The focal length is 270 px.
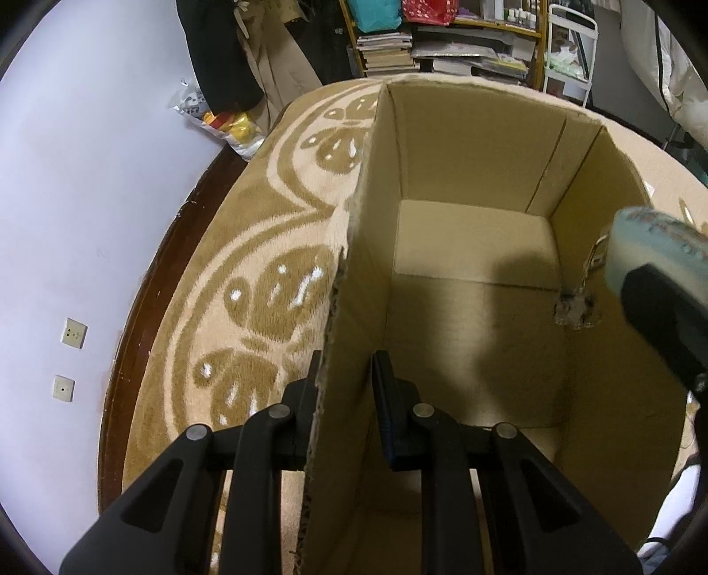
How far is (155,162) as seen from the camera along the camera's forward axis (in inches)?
28.11

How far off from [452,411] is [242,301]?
19.4 cm

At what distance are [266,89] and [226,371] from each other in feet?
3.168

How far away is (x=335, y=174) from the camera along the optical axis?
0.899ft

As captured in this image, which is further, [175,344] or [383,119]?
[175,344]

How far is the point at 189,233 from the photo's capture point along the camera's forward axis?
0.944 m

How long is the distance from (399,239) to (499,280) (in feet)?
0.262

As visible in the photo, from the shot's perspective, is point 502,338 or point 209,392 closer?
point 502,338

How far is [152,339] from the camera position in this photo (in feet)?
2.752

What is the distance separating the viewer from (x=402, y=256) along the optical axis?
19.3 centimetres

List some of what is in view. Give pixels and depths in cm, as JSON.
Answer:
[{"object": "box floor", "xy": [469, 310], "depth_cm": 17.0}, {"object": "open cardboard box", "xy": [443, 133], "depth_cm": 14.1}]

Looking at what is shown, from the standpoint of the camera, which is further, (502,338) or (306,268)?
(306,268)

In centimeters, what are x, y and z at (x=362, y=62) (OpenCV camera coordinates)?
(4.3, -82.1, 73.7)

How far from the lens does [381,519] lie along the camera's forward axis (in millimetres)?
125

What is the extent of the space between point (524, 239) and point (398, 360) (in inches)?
5.35

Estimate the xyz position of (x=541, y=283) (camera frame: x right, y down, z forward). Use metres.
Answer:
(0.141, -0.004, 0.165)

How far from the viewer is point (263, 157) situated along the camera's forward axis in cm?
33.5

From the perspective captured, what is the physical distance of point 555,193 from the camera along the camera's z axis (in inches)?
6.07
